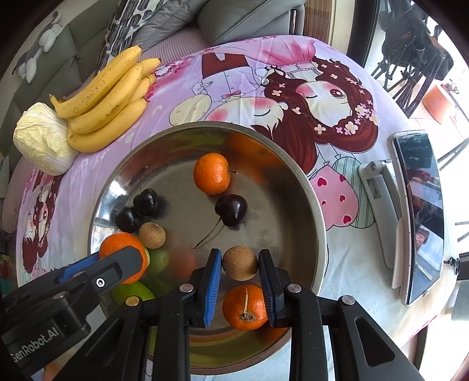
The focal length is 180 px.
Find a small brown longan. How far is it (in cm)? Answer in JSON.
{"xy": [239, 263], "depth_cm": 11.5}
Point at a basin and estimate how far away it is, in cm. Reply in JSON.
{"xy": [319, 222], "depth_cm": 11.8}
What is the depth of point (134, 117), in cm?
22.8
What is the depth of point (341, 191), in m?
0.151
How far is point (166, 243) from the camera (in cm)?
16.5
